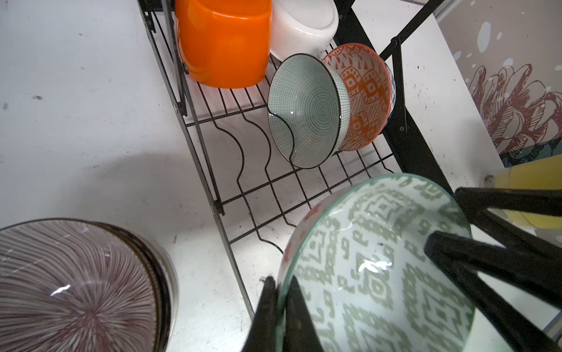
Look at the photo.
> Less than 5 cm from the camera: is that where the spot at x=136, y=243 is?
Nope
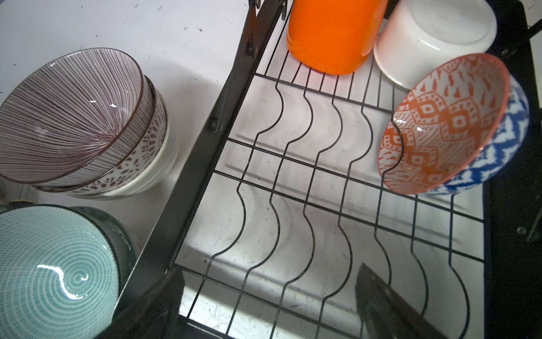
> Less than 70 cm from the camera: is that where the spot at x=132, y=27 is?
Yep
